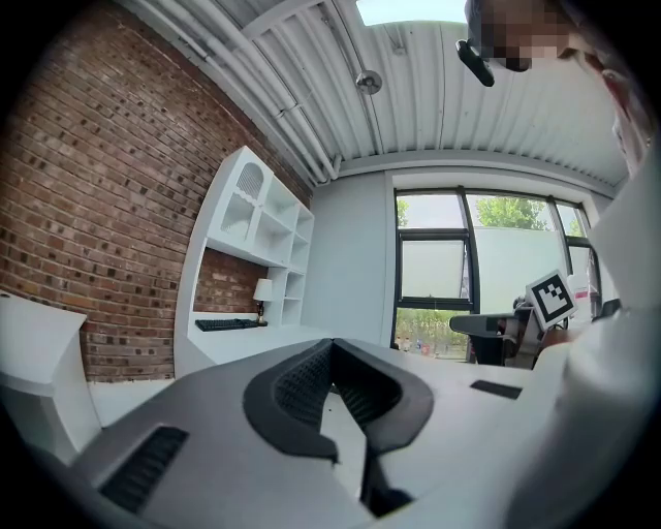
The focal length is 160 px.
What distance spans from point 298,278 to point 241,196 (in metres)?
0.86

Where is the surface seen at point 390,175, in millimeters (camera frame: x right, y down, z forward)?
(720, -1031, 1535)

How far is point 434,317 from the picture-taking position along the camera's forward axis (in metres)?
1.40

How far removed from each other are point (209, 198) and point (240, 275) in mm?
590

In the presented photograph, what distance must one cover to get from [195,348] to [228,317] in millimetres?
454

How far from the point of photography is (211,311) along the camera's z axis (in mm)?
892

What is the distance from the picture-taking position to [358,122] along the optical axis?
1.20 metres

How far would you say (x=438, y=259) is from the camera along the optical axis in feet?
4.89

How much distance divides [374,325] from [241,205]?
1.39m

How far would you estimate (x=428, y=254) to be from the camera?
1.54 metres

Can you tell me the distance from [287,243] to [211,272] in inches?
23.75

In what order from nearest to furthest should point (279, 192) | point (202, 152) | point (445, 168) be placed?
point (202, 152) < point (279, 192) < point (445, 168)

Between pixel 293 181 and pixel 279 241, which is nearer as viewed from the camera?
pixel 279 241

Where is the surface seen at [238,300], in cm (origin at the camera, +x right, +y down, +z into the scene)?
(-67.6, 25.5, 108.8)

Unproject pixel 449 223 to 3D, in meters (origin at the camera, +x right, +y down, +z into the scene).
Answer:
(1.382, -0.486, 1.459)

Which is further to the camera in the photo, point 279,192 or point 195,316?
point 279,192

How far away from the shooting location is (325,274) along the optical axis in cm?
158.5

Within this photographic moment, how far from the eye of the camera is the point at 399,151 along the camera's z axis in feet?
4.67

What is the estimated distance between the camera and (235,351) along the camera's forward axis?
58.7 centimetres

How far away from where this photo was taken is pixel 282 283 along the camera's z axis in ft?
3.90

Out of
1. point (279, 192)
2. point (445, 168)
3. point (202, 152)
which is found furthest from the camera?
point (445, 168)

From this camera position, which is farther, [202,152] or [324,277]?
[324,277]

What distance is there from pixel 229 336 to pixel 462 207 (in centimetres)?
243.3
